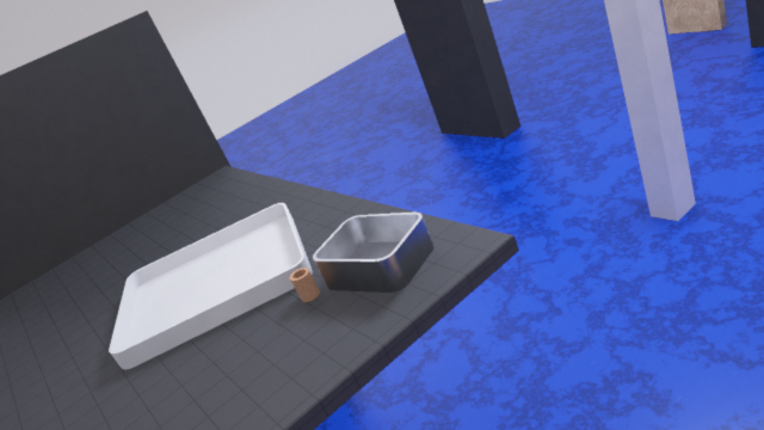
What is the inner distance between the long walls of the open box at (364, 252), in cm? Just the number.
11.1

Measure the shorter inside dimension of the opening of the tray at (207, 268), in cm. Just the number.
28.7

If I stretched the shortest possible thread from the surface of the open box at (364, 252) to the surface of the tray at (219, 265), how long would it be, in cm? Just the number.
4.7

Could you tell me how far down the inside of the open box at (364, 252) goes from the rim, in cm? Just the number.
5.0

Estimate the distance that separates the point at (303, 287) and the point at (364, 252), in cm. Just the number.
12.0

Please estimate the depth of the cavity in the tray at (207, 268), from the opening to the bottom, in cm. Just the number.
2.9

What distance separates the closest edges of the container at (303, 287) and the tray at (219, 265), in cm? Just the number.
3.1

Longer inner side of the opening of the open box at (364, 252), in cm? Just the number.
13.8

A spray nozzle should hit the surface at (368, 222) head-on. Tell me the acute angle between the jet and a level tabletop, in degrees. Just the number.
2

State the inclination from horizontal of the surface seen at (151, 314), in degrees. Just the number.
0

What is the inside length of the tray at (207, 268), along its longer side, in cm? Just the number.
32.4

